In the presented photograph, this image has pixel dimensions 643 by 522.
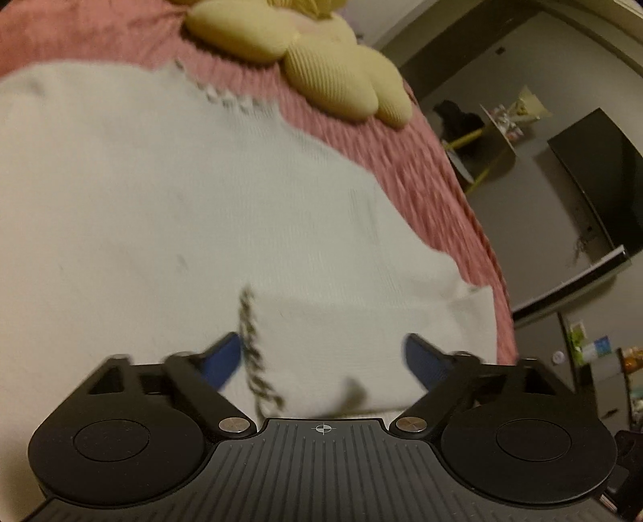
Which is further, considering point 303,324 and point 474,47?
point 474,47

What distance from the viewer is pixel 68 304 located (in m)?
0.101

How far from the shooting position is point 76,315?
0.102 m

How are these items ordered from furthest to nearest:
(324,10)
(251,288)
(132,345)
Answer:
(324,10) > (251,288) > (132,345)

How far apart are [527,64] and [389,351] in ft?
9.819

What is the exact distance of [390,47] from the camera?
298.0 cm

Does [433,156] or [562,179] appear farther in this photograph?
[562,179]

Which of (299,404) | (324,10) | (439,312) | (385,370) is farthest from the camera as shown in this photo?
(324,10)

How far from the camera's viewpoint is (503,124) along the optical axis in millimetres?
1583

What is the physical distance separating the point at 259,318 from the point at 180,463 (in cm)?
12.5

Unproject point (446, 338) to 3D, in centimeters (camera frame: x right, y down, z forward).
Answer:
(12.3, 7.2, 27.4)

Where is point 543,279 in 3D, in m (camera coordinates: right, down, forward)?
(1.341, 0.083, 1.459)

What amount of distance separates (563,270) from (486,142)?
117.3cm

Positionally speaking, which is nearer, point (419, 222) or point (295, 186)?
point (295, 186)

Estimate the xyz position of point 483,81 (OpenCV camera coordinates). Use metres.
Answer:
(1.512, -1.728, 2.125)

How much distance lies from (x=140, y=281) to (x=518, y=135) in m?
2.153

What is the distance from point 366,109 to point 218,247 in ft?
1.069

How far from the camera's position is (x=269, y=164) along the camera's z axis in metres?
0.240

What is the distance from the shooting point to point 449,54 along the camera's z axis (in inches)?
100.68

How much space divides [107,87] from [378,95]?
0.405m

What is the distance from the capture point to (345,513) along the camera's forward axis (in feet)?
0.123

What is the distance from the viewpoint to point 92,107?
14.5 centimetres

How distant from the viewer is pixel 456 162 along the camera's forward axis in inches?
74.01
